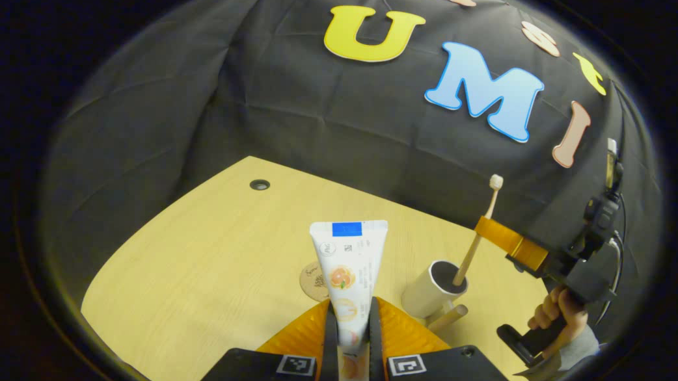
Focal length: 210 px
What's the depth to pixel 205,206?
474mm.
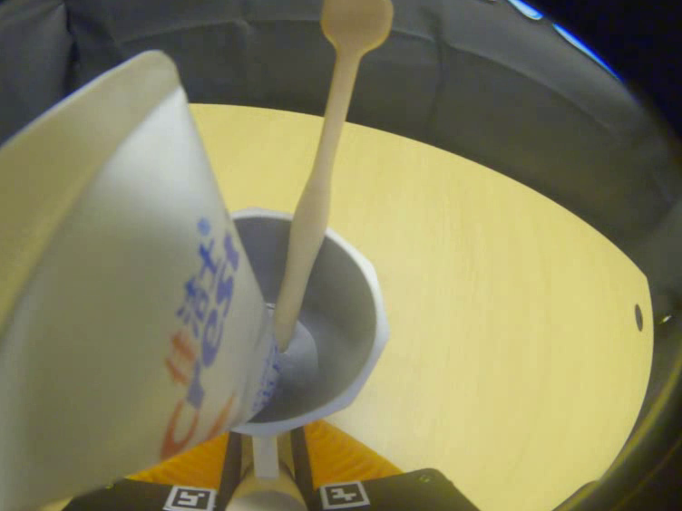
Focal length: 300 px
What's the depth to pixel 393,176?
322mm.
